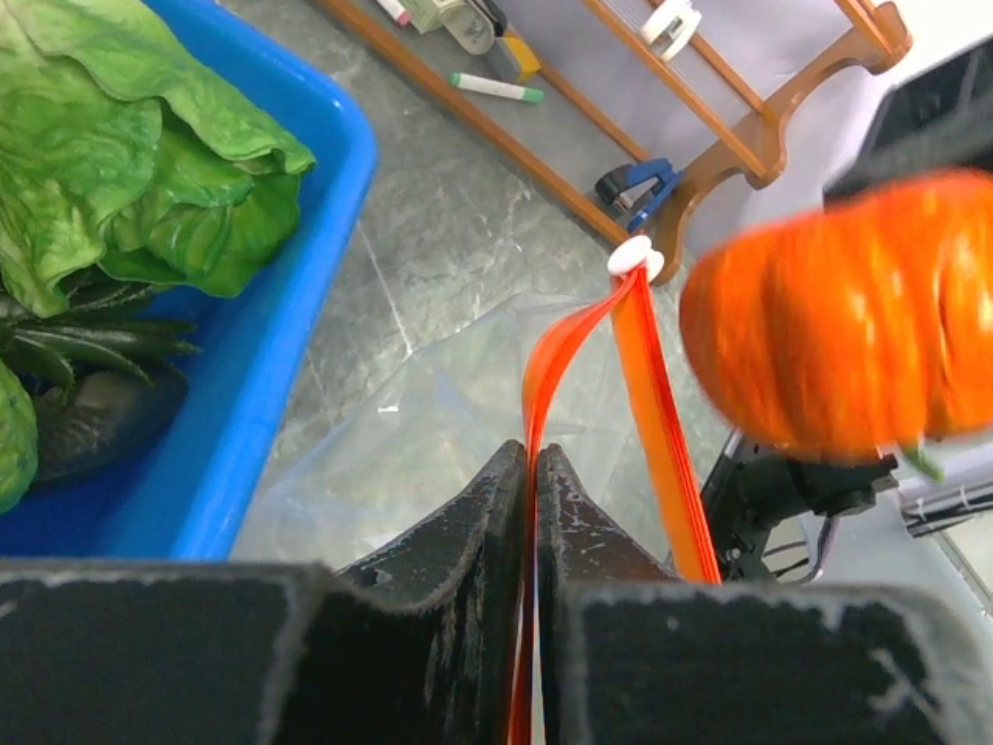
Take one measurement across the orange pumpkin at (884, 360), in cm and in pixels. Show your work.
Actual span ≈ 5.0 cm
Endpoints: (841, 204), (908, 446)
Apparent span = √((908 − 841)² + (446 − 204)²) = 251 px
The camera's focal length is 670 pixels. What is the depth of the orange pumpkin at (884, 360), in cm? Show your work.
Depth = focal length × actual span ÷ apparent span = 670 × 5.0 ÷ 251 = 13.3 cm
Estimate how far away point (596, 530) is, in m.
0.094
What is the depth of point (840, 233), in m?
0.131
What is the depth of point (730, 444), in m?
0.685
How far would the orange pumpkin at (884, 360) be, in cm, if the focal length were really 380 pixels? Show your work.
Depth = focal length × actual span ÷ apparent span = 380 × 5.0 ÷ 251 = 7.6 cm
